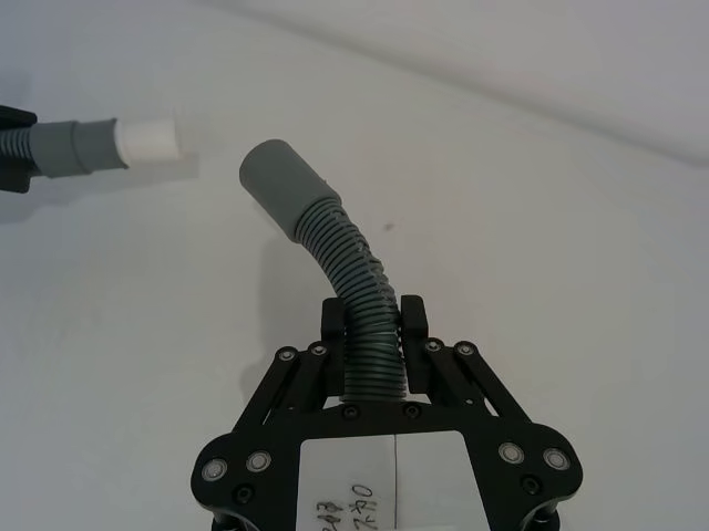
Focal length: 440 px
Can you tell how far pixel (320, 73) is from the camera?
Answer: 25.8 cm
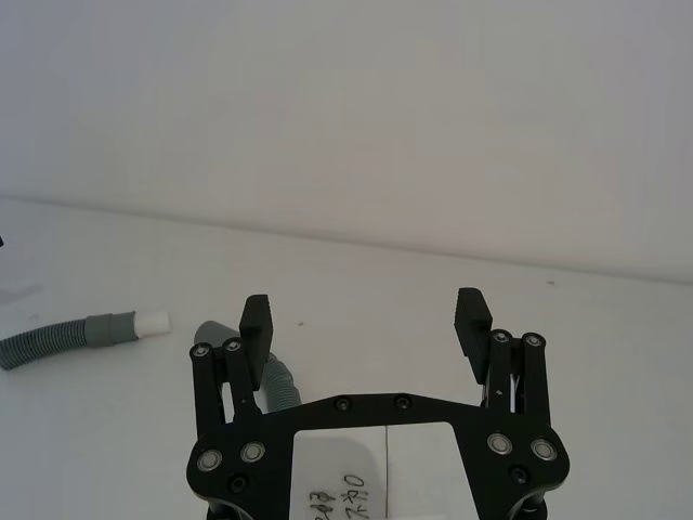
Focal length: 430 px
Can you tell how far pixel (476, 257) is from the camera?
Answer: 47.9 cm
